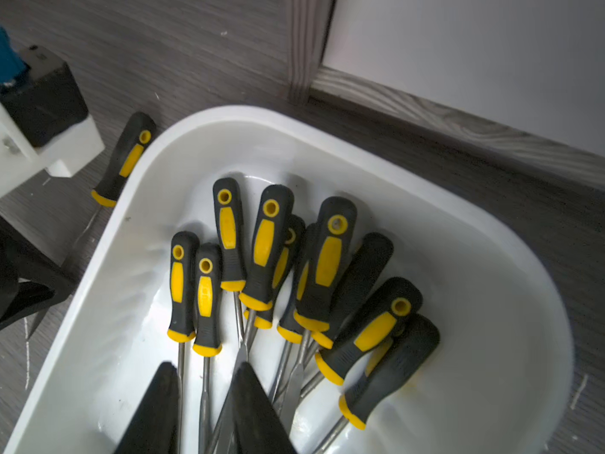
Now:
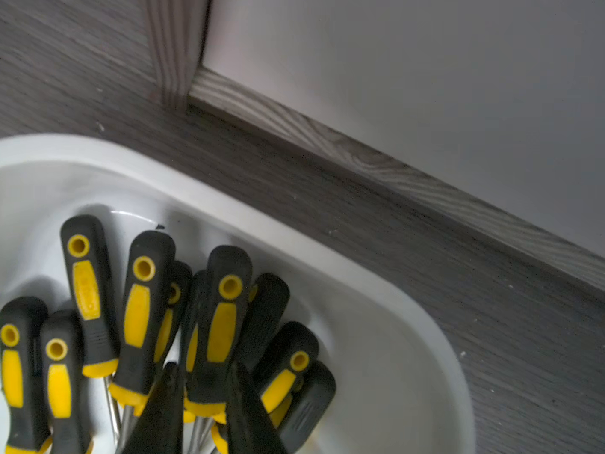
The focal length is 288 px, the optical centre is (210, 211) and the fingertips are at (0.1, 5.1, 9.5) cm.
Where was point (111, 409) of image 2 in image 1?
[237, 322]
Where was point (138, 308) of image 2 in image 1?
[265, 236]
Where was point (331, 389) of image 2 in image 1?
[433, 339]
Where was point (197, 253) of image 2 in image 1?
[309, 210]
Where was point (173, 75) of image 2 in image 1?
[301, 71]
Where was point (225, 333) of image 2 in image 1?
[331, 262]
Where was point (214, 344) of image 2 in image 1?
[321, 270]
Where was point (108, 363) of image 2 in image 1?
[238, 282]
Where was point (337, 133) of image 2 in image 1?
[445, 107]
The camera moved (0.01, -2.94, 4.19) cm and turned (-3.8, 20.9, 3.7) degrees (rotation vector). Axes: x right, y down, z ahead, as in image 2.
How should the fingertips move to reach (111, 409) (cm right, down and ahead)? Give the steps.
Same point in image 1: (237, 322)
Lens distortion: small
Without the rotation = (237, 322) rotated by (3.8, -20.9, -3.7) degrees = (137, 305)
Shift in y = 305 - 409 = -104 px
Pixels from centre = 305 - 211 = 94 px
Depth = (focal length · move down - pixels from centre · move ahead) / shift = (288 · (-2.94) - 94 · 4.19) / (-104) = (-846.72 - 393.86) / (-104) = -1240.58 / (-104) = 11.9 cm
Right of the camera ≈ -4.1 cm
Down from the camera ≈ 7.6 cm
Offset = (right, down, depth) - fingertips = (-4.1, 7.6, 11.9) - (0.1, 5.1, 9.5) = (-4.2, 2.5, 2.4) cm
Between the fingers? no
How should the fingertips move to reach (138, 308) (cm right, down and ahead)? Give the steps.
Same point in image 1: (265, 236)
Lens distortion: small
Without the rotation = (265, 236) rotated by (3.8, -20.9, -3.7) degrees = (160, 216)
Shift in y = 216 - 308 = -92 px
Pixels from centre = 216 - 211 = 5 px
Depth = (focal length · move down - pixels from centre · move ahead) / shift = (288 · (-2.94) - 5 · 4.19) / (-92) = (-846.72 - 20.95) / (-92) = -867.67 / (-92) = 9.4 cm
Right of the camera ≈ -2.3 cm
Down from the camera ≈ 3.0 cm
Offset = (right, down, depth) - fingertips = (-2.3, 3.0, 9.4) - (0.1, 5.1, 9.5) = (-2.4, -2.1, -0.1) cm
Between the fingers? no
